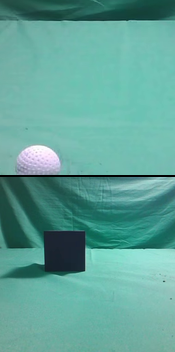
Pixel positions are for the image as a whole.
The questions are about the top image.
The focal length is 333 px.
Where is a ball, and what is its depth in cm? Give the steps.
Position in the image: (38, 167)
Edge pixels: (16, 167), (60, 167)
Apparent span = 60 - 16 = 44 px
True span ≈ 3.9 cm
Distance from the camera = focal length · true span / apparent span = 333 · 3.9 / 44 = 29.5 cm
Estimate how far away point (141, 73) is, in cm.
50.0
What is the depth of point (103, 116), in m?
0.411
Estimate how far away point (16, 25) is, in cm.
67.8
